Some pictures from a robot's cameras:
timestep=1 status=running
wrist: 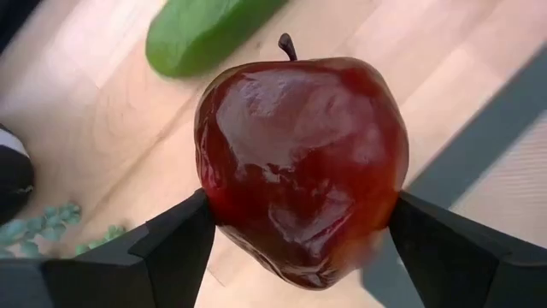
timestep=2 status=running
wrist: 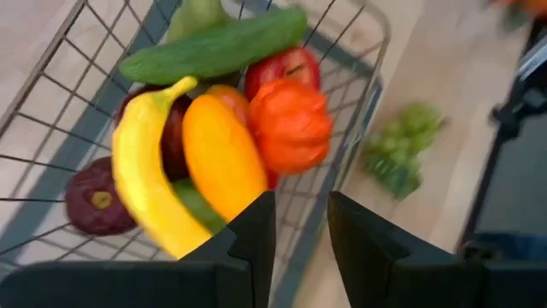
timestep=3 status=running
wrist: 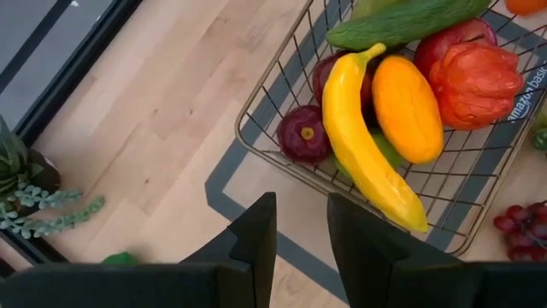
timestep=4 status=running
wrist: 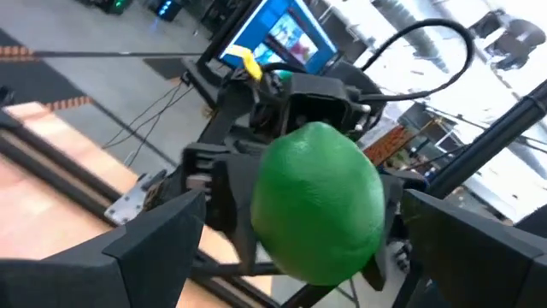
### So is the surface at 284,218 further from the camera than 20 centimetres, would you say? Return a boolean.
False

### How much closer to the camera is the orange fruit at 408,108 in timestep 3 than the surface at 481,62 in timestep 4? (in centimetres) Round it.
324 centimetres

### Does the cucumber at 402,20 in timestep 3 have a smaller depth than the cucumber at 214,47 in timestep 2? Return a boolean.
False

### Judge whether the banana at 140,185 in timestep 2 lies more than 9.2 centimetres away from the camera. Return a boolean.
True

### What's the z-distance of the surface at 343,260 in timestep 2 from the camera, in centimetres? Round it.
9 centimetres

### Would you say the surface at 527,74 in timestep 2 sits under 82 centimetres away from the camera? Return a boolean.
True

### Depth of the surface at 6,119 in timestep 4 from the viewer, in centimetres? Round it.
55 centimetres

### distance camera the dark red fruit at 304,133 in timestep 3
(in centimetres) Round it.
28 centimetres

